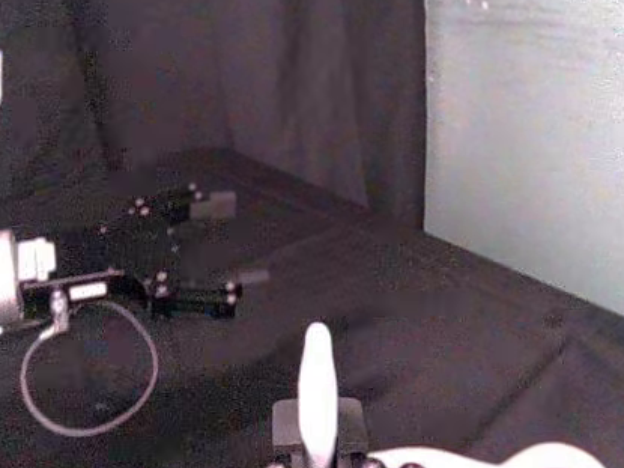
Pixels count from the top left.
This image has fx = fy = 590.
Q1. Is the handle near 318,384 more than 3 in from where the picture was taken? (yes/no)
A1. yes

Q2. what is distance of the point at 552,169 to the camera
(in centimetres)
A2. 81.9 cm

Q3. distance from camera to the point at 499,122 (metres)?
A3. 0.851 m

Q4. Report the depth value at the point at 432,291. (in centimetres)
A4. 52.8 cm

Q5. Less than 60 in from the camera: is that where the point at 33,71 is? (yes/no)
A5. yes

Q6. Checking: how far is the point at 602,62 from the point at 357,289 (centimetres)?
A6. 43.8 cm

